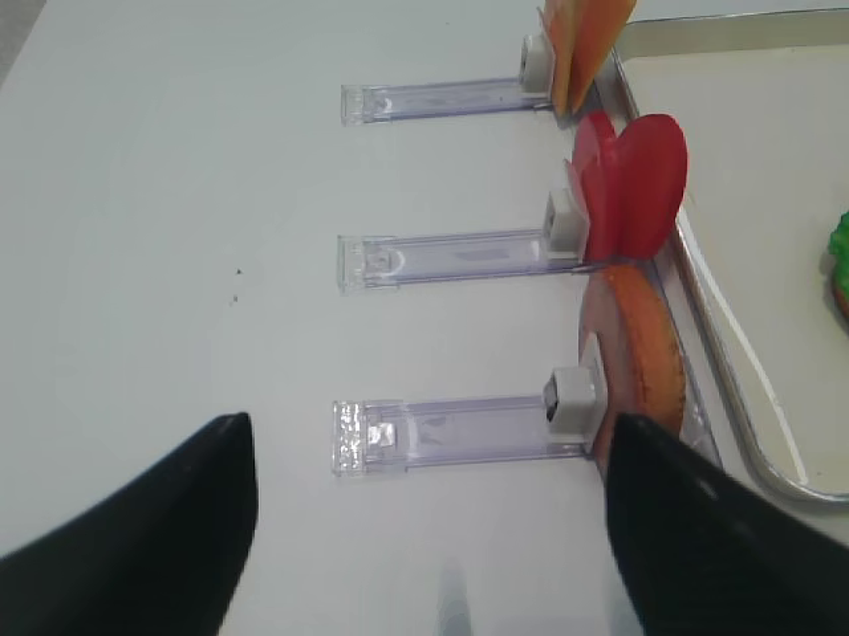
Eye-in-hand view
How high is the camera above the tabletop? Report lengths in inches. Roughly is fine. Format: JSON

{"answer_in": 12}

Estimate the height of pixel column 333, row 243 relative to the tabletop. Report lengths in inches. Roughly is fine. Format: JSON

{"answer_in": 0}

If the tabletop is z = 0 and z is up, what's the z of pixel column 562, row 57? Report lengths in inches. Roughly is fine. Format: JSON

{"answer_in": 2}

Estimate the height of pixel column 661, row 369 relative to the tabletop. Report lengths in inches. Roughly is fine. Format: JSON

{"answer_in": 4}

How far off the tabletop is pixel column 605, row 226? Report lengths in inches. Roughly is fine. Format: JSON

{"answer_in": 2}

